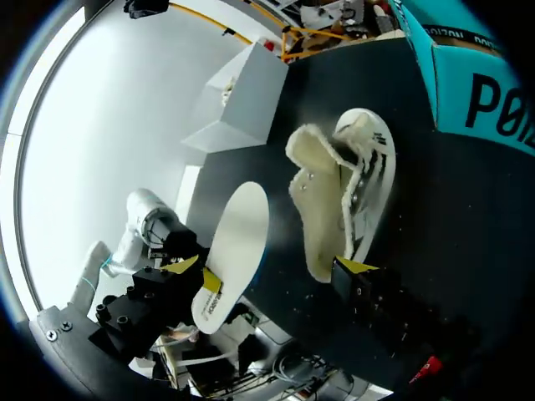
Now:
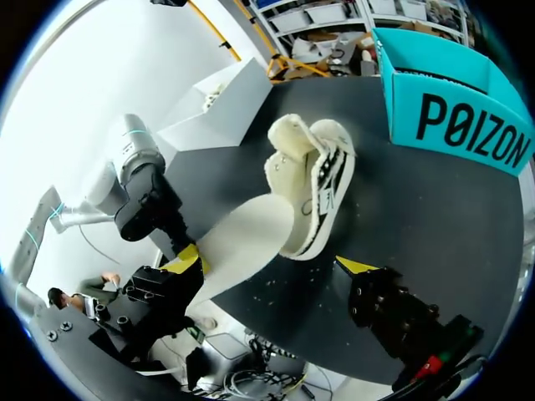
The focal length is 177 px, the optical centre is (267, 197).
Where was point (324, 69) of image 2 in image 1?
[341, 32]
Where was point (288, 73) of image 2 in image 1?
[305, 42]
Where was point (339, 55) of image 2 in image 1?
[351, 15]
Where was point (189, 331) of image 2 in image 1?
[244, 316]
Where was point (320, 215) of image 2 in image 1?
[355, 242]
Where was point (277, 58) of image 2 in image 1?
[288, 30]
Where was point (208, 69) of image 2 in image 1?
[221, 58]
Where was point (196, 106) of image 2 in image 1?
[215, 105]
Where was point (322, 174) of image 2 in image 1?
[355, 198]
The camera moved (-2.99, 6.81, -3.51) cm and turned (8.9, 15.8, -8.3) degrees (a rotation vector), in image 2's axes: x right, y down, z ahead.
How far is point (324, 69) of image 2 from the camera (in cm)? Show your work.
In image 1: (341, 32)
Lens distortion: too large to triangulate
Estimated depth ≈ 158.1 cm
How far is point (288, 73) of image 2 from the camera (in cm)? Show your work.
In image 1: (305, 42)
Lens distortion: too large to triangulate
Estimated depth ≈ 187.2 cm
